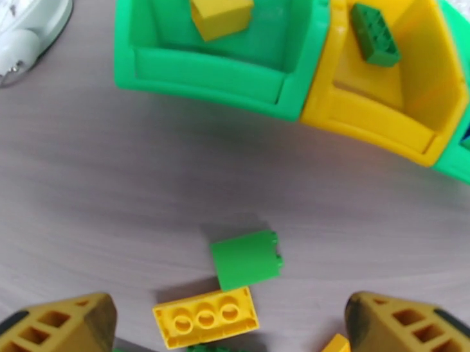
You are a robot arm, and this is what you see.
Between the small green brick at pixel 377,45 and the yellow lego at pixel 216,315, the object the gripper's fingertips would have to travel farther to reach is the small green brick.
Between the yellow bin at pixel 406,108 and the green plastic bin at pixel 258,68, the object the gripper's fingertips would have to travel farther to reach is the yellow bin.
